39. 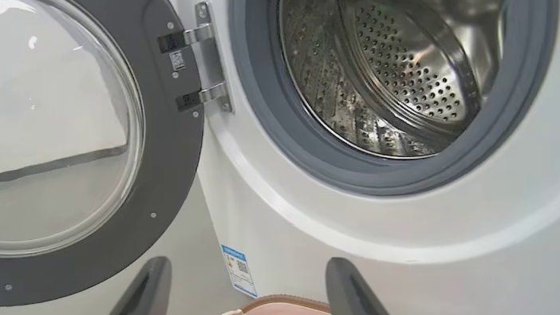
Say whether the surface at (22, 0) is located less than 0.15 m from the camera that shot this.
no
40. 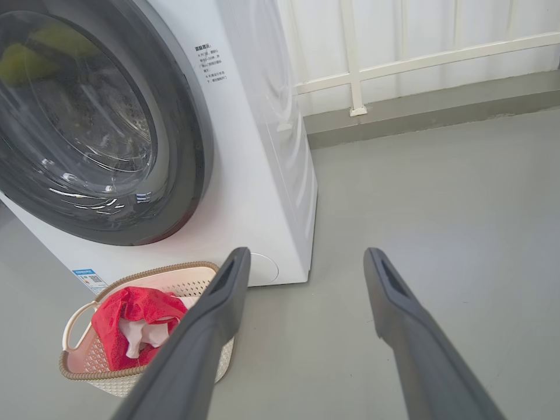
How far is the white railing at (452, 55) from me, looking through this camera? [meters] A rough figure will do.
0.95 m
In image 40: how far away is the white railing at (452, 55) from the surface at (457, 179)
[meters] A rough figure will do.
0.52 m
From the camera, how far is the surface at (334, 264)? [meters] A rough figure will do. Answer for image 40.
0.63 m
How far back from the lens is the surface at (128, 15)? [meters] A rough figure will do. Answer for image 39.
0.42 m
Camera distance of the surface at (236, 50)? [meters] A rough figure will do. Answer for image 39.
0.47 m
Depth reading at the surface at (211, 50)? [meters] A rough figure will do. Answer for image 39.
0.49 m
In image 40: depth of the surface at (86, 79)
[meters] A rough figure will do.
0.43 m
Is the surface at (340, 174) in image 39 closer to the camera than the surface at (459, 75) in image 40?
yes
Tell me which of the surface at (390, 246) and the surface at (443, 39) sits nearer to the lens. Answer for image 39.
the surface at (390, 246)
